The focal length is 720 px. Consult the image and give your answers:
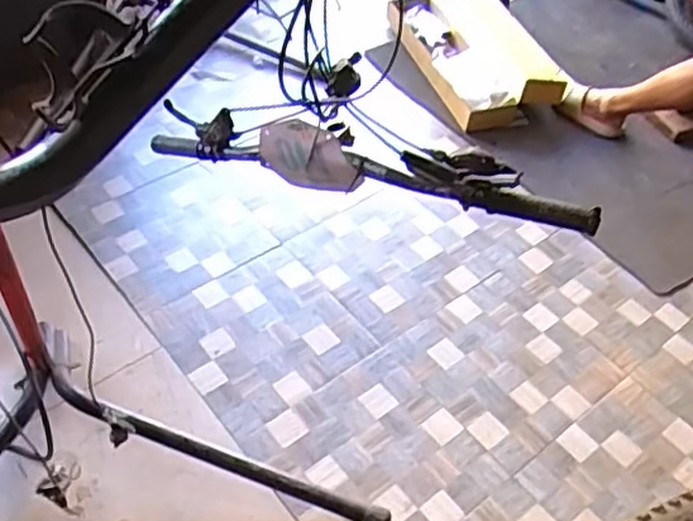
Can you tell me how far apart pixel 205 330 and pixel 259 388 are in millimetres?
202

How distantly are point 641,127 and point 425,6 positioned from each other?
800mm

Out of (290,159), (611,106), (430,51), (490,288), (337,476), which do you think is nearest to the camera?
(290,159)

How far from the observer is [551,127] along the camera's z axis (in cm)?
212.3

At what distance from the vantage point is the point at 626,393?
61.30 inches

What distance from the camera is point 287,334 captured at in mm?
1634

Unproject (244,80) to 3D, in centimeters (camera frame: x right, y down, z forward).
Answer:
(-29.8, -52.8, 209.8)

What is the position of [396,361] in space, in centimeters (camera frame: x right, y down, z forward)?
(11.1, 22.4, 159.3)

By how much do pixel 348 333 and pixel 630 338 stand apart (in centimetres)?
65.5

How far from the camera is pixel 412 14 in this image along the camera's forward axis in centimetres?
236.9

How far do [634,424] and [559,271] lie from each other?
423mm

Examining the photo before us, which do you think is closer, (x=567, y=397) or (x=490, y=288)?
(x=567, y=397)

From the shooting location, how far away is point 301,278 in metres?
1.730

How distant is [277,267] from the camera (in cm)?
174.5

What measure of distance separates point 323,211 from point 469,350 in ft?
1.720

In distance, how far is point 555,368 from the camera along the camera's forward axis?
1604mm

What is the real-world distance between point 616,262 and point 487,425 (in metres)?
0.621

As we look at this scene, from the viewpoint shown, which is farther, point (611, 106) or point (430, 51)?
point (430, 51)

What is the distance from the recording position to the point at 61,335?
5.106 feet

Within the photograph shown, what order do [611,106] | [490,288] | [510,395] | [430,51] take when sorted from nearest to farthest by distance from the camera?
1. [510,395]
2. [490,288]
3. [611,106]
4. [430,51]

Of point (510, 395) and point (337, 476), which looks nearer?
point (337, 476)

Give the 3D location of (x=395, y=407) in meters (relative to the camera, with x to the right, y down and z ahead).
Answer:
(0.103, 0.311, 1.510)

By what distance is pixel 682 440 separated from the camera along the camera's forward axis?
1.493m
